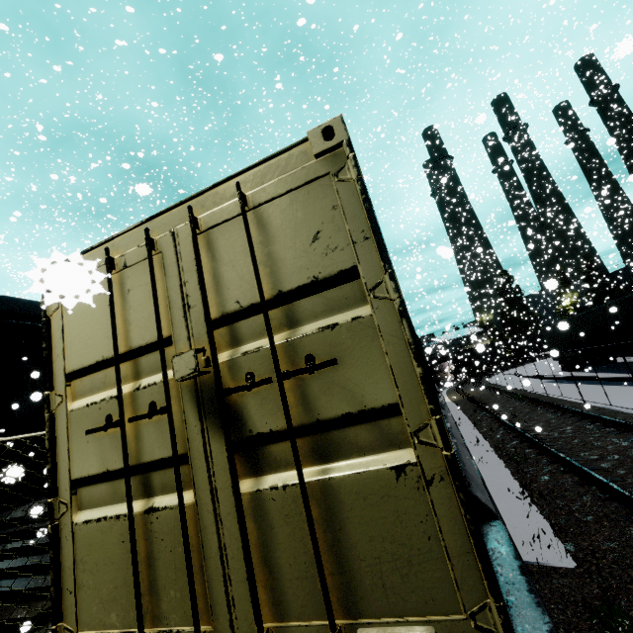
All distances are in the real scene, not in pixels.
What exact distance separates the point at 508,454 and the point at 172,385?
8.86 metres

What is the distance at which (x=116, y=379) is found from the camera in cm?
202

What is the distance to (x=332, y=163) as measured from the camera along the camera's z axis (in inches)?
70.7

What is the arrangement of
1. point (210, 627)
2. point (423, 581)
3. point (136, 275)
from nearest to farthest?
point (423, 581)
point (210, 627)
point (136, 275)

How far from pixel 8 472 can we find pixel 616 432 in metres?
11.7

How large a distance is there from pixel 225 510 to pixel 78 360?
151 cm

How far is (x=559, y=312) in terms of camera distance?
212ft

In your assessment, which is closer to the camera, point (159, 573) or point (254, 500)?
point (254, 500)

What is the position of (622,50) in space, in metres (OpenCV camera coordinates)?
(2.82, -2.45, 2.91)

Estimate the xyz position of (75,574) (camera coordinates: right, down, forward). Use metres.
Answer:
(-1.49, 1.60, 1.96)

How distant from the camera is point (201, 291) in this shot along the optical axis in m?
1.90

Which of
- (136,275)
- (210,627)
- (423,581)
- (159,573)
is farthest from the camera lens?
(136,275)

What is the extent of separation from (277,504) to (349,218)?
1539mm

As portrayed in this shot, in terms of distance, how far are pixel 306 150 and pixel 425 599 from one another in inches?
90.8

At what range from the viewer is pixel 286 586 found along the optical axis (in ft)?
5.02

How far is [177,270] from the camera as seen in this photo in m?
2.06

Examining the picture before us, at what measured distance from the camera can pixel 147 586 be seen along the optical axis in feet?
5.85

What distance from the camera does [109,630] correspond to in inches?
71.7

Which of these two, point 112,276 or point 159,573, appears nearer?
point 159,573

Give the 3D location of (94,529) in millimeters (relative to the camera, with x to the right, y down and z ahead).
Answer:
(-1382, 1326, 1970)

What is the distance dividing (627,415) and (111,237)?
13.4 m

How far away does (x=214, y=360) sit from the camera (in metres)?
1.79
